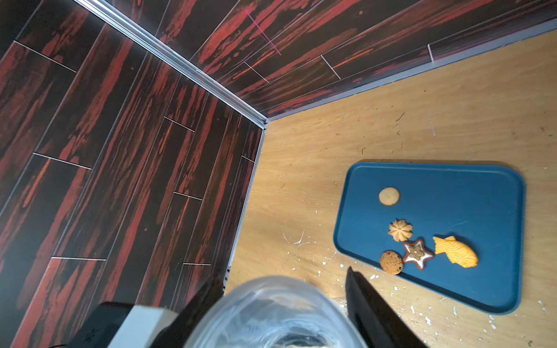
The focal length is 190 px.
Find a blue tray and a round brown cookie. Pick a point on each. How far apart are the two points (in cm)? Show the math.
Blue tray: pixel (463, 201), depth ≈ 35.3 cm
Round brown cookie: pixel (391, 260), depth ≈ 39.1 cm
Gap in the image plane ≈ 15.8 cm
Depth gap = 39.1 - 35.3 = 3.8 cm
Straight-line distance = √(gap in the image plane² + depth gap²) = √(15.8² + 3.8²) = 16.3 cm
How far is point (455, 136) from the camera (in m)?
0.39
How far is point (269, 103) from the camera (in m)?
0.83
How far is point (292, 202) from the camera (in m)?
0.64
